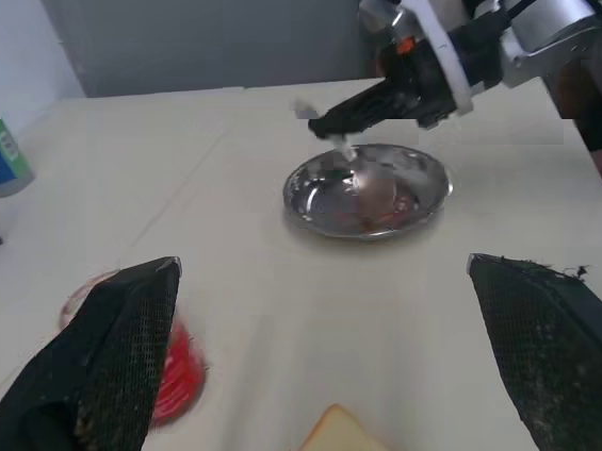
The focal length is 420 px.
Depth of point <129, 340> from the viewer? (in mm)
The camera is separated from point <129, 340> by 70 mm.
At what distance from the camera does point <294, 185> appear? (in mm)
Along the camera's viewing axis, point <294, 185> is 382 mm out.
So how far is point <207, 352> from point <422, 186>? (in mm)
A straight line from point <207, 352> to point <422, 186> would be 222 mm long.
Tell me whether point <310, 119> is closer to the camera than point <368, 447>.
no
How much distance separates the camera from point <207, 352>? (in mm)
Point <207, 352> is at a depth of 274 mm.
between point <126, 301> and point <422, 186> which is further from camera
Given point <126, 301> and point <422, 186>, the farther one from the lens is point <422, 186>.
